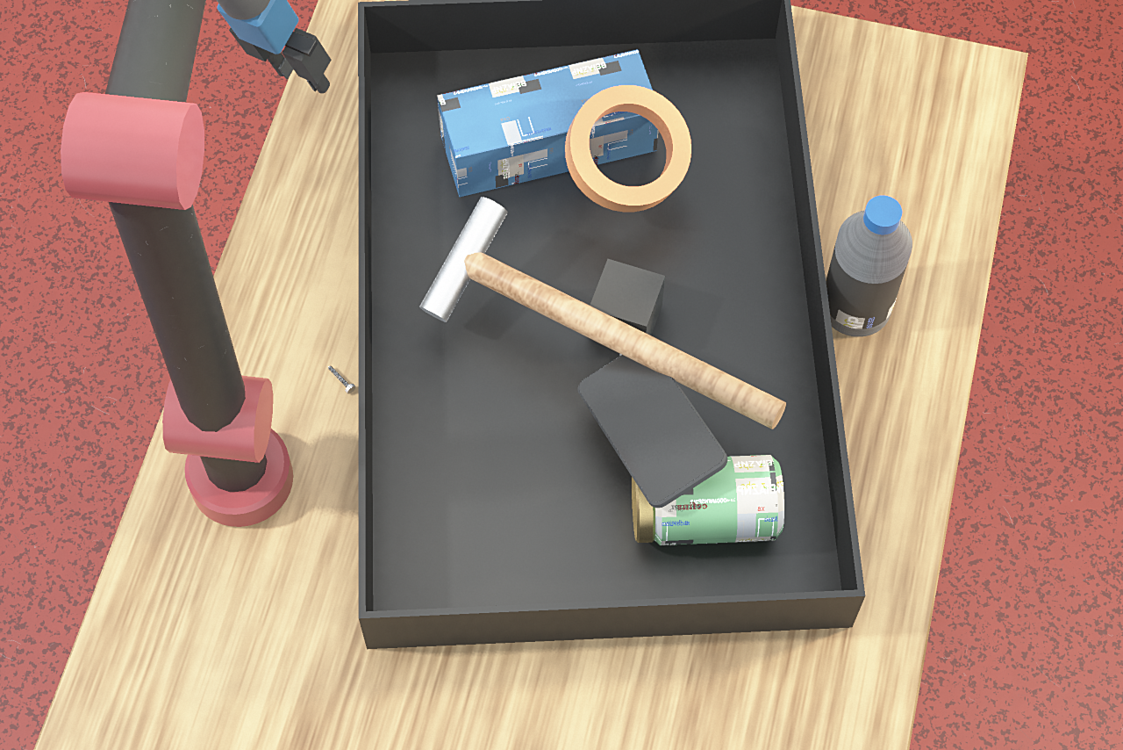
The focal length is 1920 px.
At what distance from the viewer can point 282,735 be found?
5.059 feet

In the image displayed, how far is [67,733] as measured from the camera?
5.058 ft

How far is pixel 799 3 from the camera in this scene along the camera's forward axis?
2.94 meters

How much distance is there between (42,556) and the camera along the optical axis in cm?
253.3

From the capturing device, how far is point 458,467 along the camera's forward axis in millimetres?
1645

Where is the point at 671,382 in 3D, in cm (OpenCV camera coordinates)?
(9.2, 0.6, 159.8)

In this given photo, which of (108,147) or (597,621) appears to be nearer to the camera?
(108,147)

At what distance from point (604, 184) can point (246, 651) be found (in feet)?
1.65

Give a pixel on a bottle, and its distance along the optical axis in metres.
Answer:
(868, 268), 1.604 metres

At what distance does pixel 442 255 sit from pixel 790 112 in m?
0.35

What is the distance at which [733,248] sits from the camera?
1743 millimetres

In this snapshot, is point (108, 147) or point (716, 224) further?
point (716, 224)

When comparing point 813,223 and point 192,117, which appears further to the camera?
point 813,223

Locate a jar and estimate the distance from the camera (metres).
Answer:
[718,507], 1.558 metres

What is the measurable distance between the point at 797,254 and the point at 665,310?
0.442 ft

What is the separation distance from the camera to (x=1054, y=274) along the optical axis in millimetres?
2731

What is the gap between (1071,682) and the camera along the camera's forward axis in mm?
2462

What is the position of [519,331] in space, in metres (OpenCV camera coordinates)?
(-0.037, -0.039, 1.704)

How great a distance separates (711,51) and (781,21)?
7.6 cm
